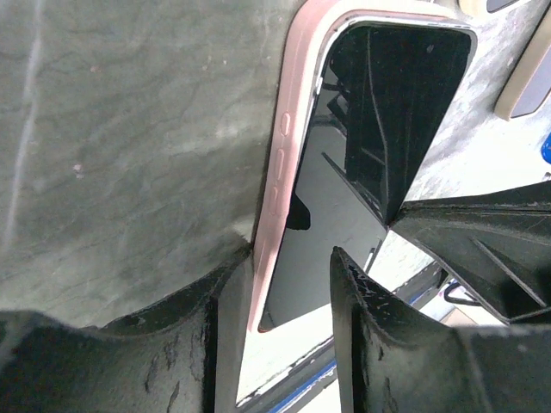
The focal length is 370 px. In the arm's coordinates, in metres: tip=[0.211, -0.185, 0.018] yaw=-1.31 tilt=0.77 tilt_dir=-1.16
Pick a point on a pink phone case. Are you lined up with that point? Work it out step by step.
Pink phone case: at (326, 16)
Where the gripper would land if it went straight down: (290, 251)
Error right in the image ≈ 0.014 m
Error up in the image ≈ 0.085 m
Image right, in the arm's axes = (cos(yaw), sin(yaw)) = (cos(-1.31), sin(-1.31)) = (0.258, -0.966)
Image up, in the arm's axes = (-sin(yaw), cos(yaw)) = (0.966, 0.258)
Move = error right * image right + error up * image up = 0.014 * (0.258, -0.966) + 0.085 * (0.966, 0.258) = (0.086, 0.008) m
Target = tip + move = (0.211, -0.185) + (0.086, 0.008) = (0.297, -0.177) m
Distance to move = sqrt(0.086^2 + 0.008^2) = 0.086 m
Lined up (within 0.02 m)? 0.086 >= 0.02, so no
